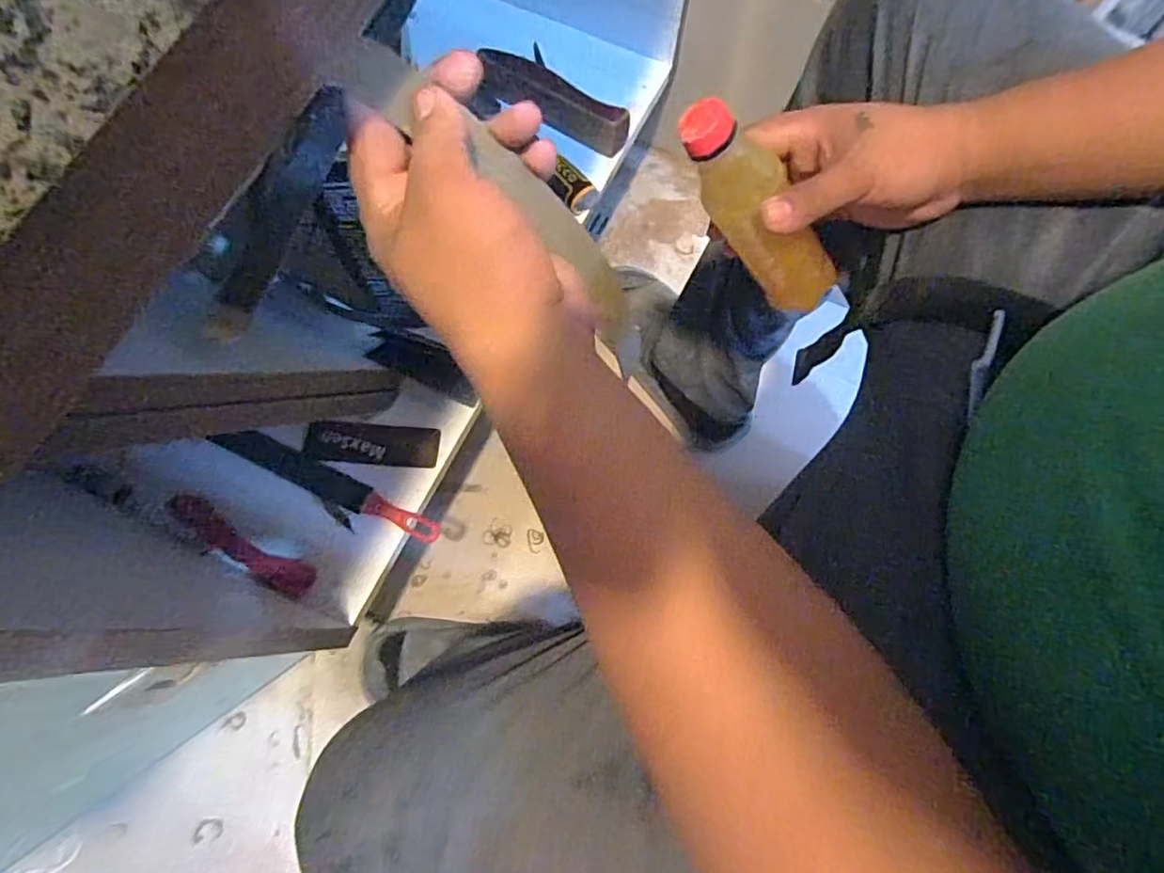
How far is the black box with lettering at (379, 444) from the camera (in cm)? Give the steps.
Edges: (303, 439), (439, 449)
Real size ≈ 13.9 cm
Apparent size = sqrt((439 - 303)^2 + (449 - 439)^2) = 136 px
Focal length ≈ 620 px
Depth = focal length * real size / apparent size = 620 * 13.9 / 136 = 63.4 cm
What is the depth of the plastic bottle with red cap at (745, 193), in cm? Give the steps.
Edges: (697, 99), (806, 314)
Real size ≈ 15.4 cm
Apparent size = sqrt((806 - 697)^2 + (314 - 99)^2) = 241 px
Depth = focal length * real size / apparent size = 620 * 15.4 / 241 = 39.6 cm
